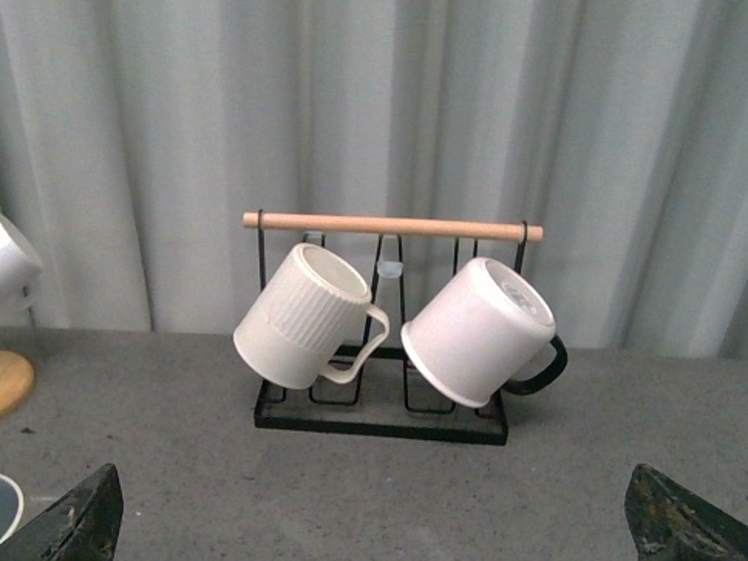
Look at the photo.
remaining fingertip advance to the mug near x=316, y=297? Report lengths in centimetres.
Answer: The mug near x=316, y=297 is 35cm ahead.
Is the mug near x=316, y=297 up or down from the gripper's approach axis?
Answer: Move the gripper down.
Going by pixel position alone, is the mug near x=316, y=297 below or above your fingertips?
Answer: The mug near x=316, y=297 appears above the fingertips in the shot.
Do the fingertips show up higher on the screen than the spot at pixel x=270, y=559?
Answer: Yes.
